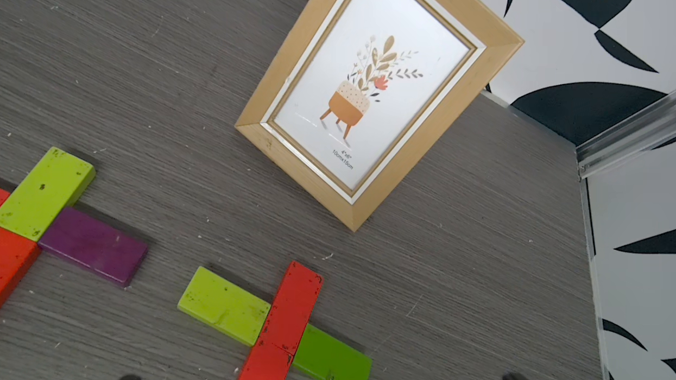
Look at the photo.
longest extent of the lime green building block at pixel (215, 301) (centimeters): 6
camera-to-lime green building block at pixel (215, 301) distance (centimeters): 26
